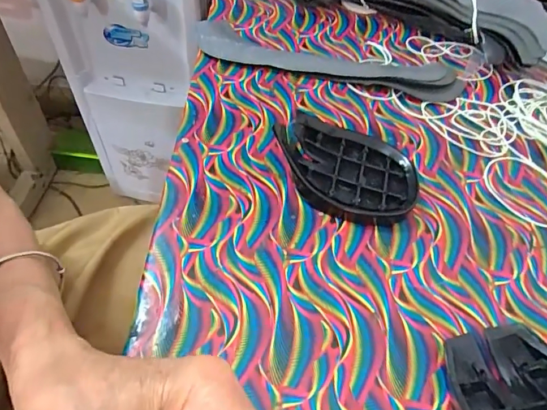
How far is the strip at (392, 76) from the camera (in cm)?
49.5
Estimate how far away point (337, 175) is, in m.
0.37
